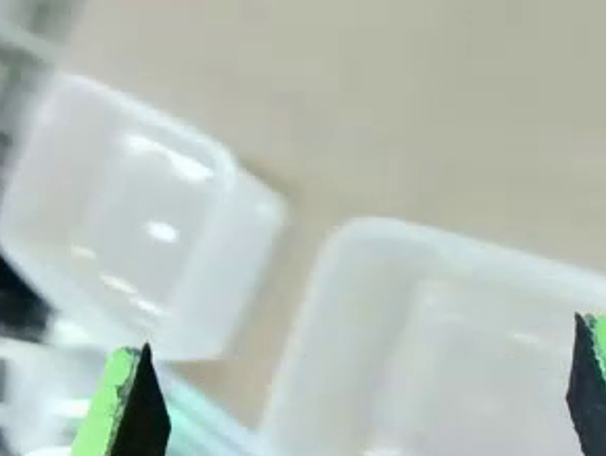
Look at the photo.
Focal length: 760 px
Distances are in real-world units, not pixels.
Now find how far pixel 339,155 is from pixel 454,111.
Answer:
Approx. 11.5 cm
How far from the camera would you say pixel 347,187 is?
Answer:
Approx. 66.0 cm
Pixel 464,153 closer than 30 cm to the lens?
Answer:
No
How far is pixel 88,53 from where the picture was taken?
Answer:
Approx. 97.0 cm
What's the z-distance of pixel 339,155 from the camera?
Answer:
Approx. 67.1 cm
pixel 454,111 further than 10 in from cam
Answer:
Yes
